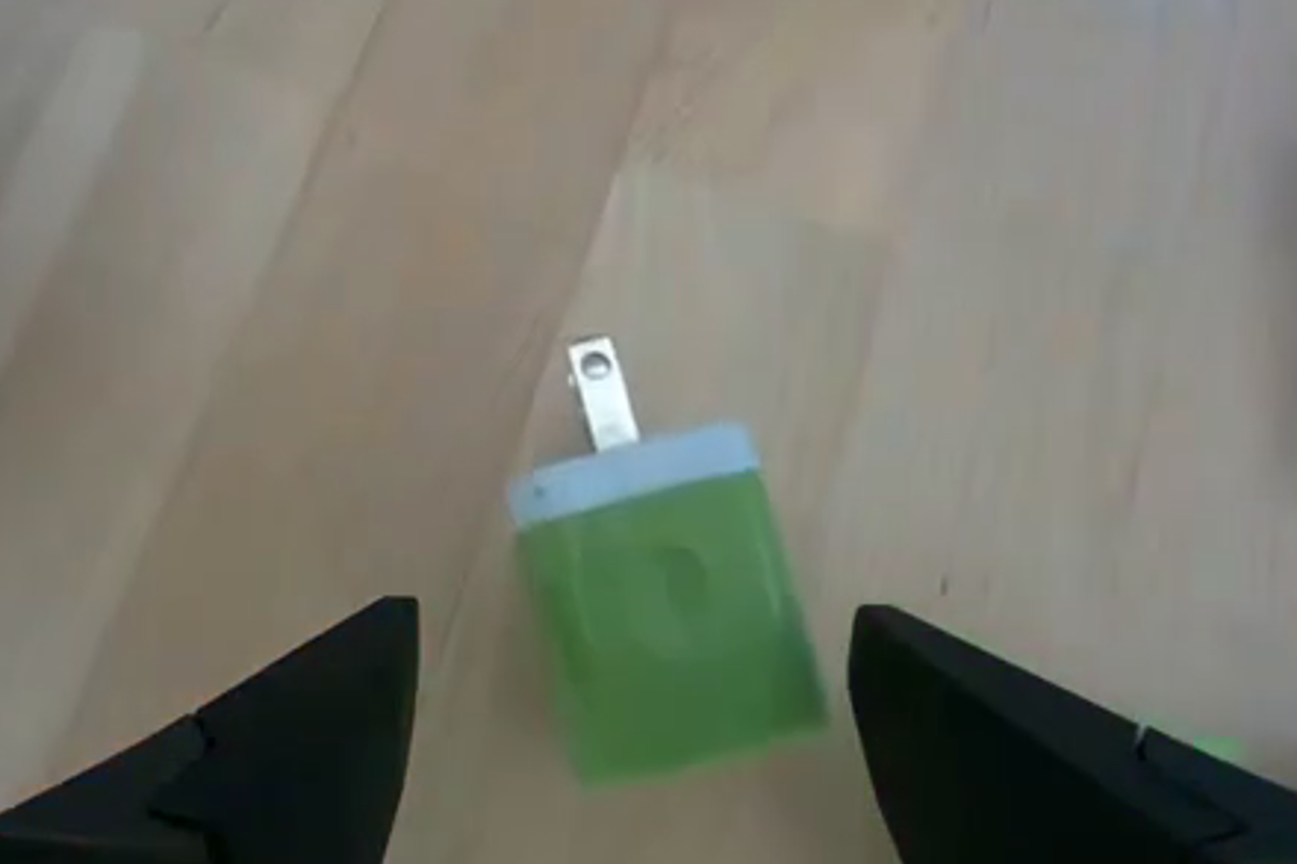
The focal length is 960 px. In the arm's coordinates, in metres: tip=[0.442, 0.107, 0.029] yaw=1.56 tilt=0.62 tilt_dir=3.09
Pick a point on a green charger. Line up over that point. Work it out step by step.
Green charger: at (655, 564)
Where the gripper would land: (630, 642)
Error right in the image ≈ 0.003 m
Error up in the image ≈ 0.008 m
Image right, in the arm's axes = (cos(yaw), sin(yaw)) = (cos(1.56), sin(1.56)) = (0.011, 1.000)
Image up, in the arm's axes = (-sin(yaw), cos(yaw)) = (-1.000, 0.011)
Move = error right · image right + error up · image up = 0.003 · (0.011, 1.000) + 0.008 · (-1.000, 0.011) = (-0.008, 0.003) m
New position = tip + move = (0.442, 0.107) + (-0.008, 0.003) = (0.434, 0.110) m
Length of the move = √((-0.008)² + 0.003²) = 0.009 m
Lined up to begin with (within 0.02 m)? 0.009 < 0.02, so yes
